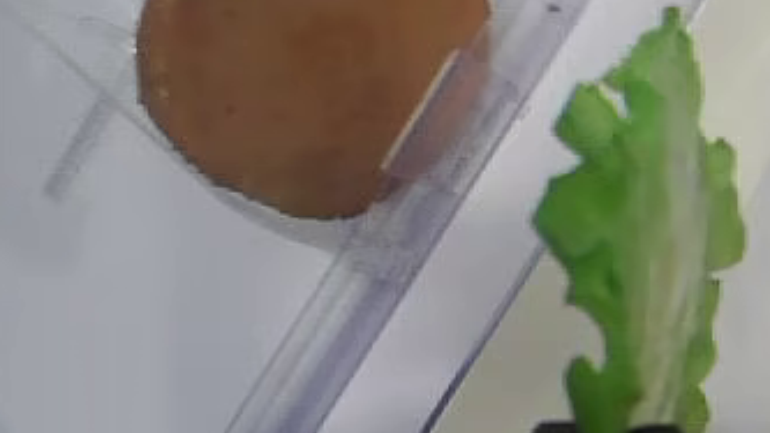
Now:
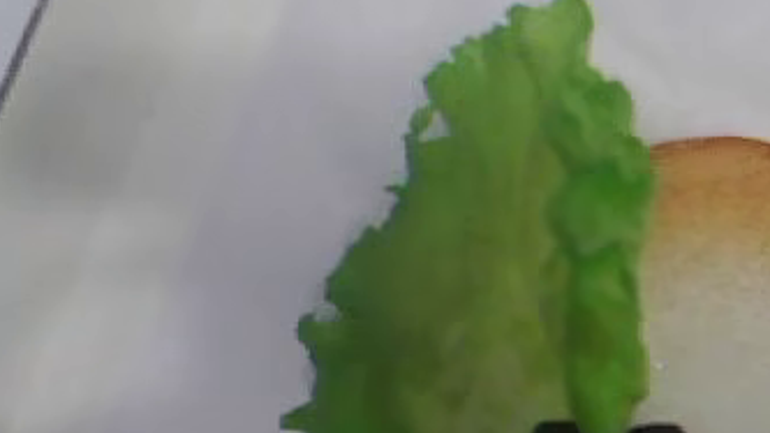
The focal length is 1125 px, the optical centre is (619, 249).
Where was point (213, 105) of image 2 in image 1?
[738, 175]
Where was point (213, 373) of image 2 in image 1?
[714, 372]
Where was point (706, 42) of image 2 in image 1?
out of view
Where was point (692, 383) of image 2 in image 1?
out of view
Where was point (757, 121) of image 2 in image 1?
out of view
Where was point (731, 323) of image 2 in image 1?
out of view
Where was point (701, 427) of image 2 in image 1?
out of view
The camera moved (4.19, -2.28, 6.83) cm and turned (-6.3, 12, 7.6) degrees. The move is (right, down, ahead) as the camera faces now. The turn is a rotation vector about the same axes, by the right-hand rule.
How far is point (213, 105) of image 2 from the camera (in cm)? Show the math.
In image 1: (738, 175)
Lens distortion: small
With the camera's turn undone = (738, 175) rotated by (6.3, -12, -7.6) degrees = (483, 50)
Parallax in x = 483 − 213 = 270 px
Pixels from centre = 483 − 619 = -136 px
Depth = (focal length × move right − pixels from centre × move ahead) / parallax = (1125 × 4.19 − (-136) × 6.83) / 270 = (4713.75 − (-928.88)) / 270 = 5642.63 / 270 = 20.9 cm
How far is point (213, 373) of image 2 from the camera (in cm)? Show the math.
In image 1: (714, 372)
Lens distortion: small
With the camera's turn undone = (714, 372) rotated by (6.3, -12, -7.6) degrees = (485, 250)
Parallax in x = 485 − 213 = 272 px
Pixels from centre = 485 − 619 = -134 px
Depth = (focal length × move right − pixels from centre × move ahead) / parallax = (1125 × 4.19 − (-134) × 6.83) / 272 = (4713.75 − (-915.22)) / 272 = 5628.97 / 272 = 20.7 cm
